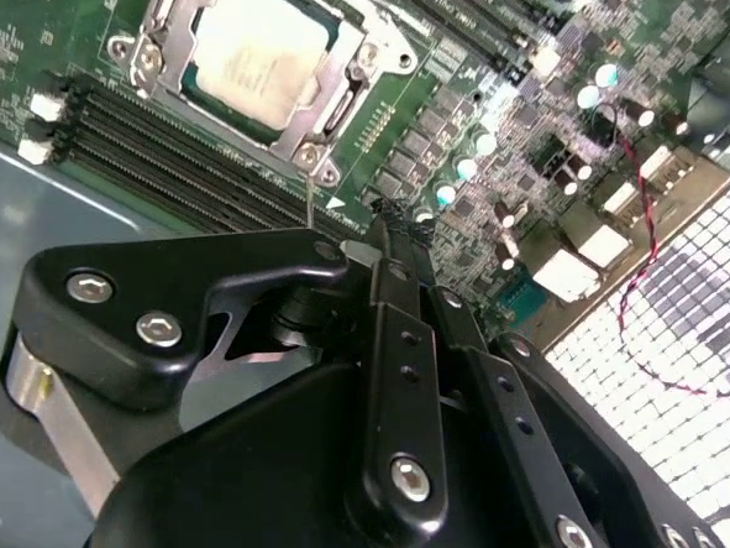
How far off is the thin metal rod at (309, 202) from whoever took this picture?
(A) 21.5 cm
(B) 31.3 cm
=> A
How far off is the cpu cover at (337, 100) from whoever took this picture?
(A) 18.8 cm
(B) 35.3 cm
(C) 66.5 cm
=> A
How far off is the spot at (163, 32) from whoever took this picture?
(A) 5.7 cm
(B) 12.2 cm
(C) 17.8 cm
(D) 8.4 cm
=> C
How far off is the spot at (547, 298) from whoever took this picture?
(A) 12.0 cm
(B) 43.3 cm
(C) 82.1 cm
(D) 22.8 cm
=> D
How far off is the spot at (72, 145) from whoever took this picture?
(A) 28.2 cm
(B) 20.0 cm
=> B
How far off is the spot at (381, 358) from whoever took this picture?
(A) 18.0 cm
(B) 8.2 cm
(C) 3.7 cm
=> B
